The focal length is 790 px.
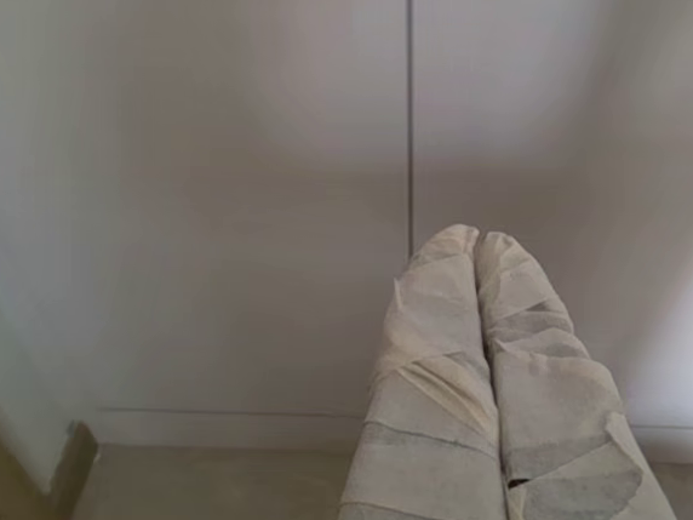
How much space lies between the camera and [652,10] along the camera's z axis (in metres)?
0.643

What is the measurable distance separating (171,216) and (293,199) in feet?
0.437

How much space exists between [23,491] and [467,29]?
2.579 feet

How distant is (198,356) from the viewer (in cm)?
104.5

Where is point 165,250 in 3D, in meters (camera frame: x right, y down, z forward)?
(-0.197, -0.011, 0.897)

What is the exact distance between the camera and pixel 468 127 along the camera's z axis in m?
0.746

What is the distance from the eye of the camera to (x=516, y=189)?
79.9cm

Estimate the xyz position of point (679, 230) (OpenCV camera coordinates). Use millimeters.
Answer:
(350, -32, 821)

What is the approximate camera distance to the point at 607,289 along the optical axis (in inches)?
35.23

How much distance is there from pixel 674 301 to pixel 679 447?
0.346 m

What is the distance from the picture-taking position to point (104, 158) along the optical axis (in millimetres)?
799

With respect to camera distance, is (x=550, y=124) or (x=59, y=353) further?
(x=59, y=353)

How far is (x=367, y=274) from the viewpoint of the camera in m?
0.906

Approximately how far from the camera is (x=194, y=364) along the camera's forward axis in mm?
1061

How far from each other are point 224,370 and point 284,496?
0.238 metres

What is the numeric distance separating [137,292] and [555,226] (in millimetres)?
485

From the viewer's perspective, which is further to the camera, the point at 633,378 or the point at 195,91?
the point at 633,378

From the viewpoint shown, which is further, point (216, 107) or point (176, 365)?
point (176, 365)

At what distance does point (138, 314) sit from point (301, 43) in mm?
437

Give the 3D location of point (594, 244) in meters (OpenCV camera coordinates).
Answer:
(0.267, -0.018, 0.846)

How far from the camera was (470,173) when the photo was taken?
0.787 metres
